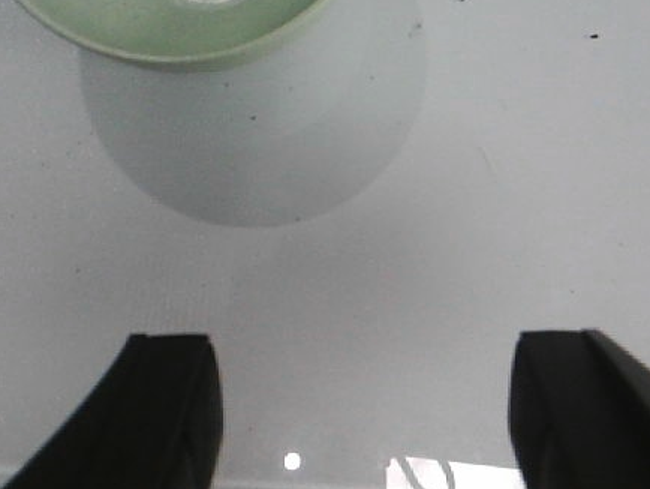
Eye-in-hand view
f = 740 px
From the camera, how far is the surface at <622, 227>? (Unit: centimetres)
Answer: 28.3 cm.
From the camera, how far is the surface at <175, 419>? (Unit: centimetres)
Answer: 9.3 cm.
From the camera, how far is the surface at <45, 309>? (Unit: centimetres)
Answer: 28.1 cm.
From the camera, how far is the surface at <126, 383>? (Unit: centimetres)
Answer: 10.1 cm.
